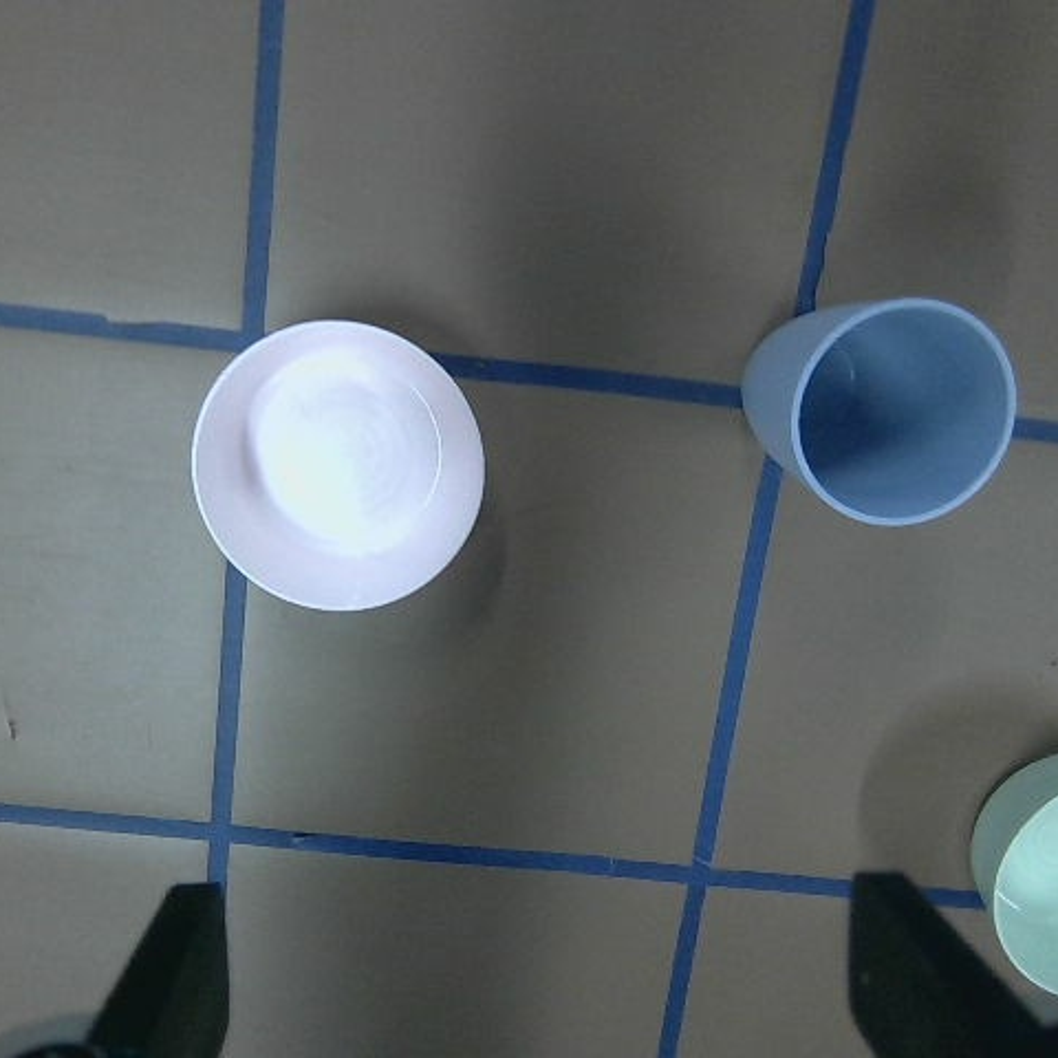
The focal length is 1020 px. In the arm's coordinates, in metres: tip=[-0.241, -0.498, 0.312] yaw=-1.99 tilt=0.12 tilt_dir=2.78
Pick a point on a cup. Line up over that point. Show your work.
Cup: pixel (882, 402)
Where the gripper would land: (476, 521)
Offset right in the image ≈ 0.174 m
Offset up in the image ≈ 0.048 m
Image right, in the arm's axes = (cos(yaw), sin(yaw)) = (cos(-1.99), sin(-1.99)) = (-0.407, -0.913)
Image up, in the arm's axes = (-sin(yaw), cos(yaw)) = (0.913, -0.407)
Move = offset right × image right + offset up × image up = 0.174 × (-0.407, -0.913) + 0.048 × (0.913, -0.407) = (-0.027, -0.178) m
Goal = tip + move = (-0.241, -0.498) + (-0.027, -0.178) = (-0.268, -0.676) m
Length of the move = √((-0.027)² + (-0.178)²) = 0.180 m
Lined up to begin with (within 0.02 m)? 0.180 ≥ 0.02, so no
